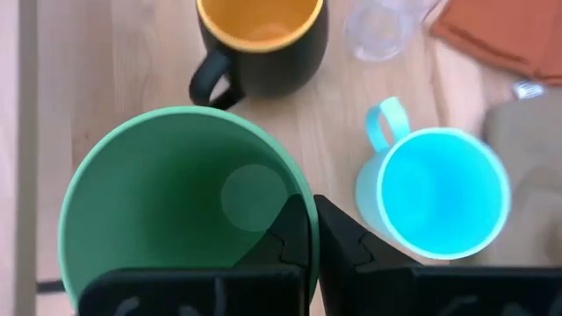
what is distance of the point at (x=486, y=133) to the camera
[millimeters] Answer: Looks like 269 mm.
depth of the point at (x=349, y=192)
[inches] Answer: 10.9 in or so.
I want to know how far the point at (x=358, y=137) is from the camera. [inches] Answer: 11.1 in from the camera.
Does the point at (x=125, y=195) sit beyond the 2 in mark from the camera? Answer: yes
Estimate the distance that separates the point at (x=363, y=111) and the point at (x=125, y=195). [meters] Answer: Roughly 0.233 m in a straight line.
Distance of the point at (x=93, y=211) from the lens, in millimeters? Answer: The camera is 104 mm from the point at (x=93, y=211).
